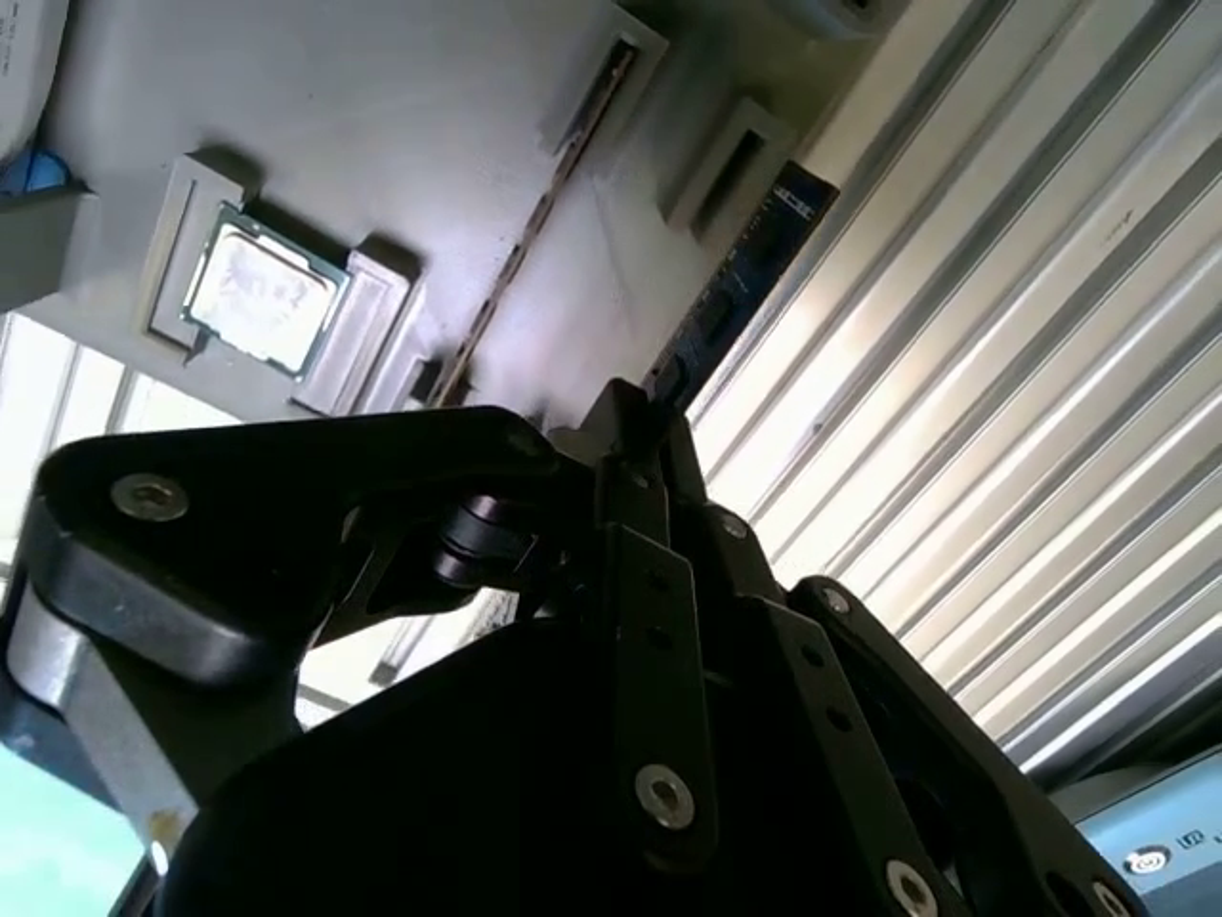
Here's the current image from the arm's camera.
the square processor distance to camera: 8.1 in
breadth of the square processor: 1.4 in
